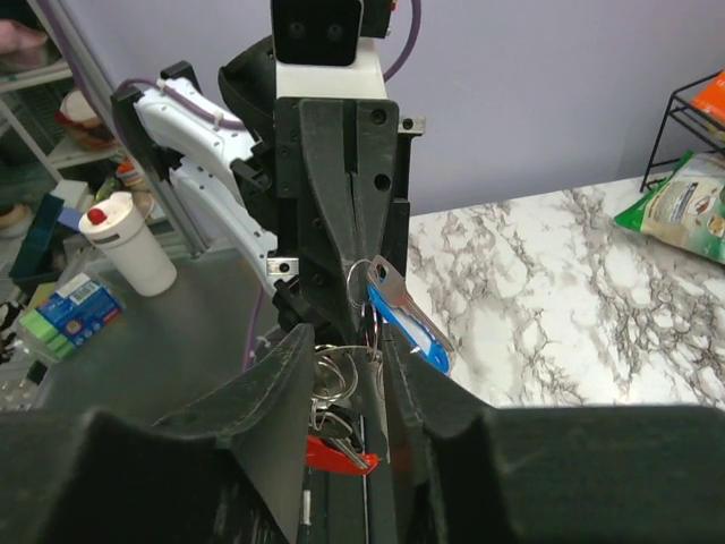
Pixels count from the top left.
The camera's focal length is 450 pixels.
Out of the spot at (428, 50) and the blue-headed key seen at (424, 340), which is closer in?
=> the blue-headed key seen at (424, 340)
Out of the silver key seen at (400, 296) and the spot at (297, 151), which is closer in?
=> the silver key seen at (400, 296)
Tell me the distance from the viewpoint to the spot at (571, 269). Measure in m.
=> 0.650 m
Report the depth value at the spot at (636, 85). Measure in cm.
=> 67.9 cm
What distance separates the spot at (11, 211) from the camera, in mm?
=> 2335 mm
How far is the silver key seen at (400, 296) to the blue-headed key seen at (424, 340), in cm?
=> 2.1 cm
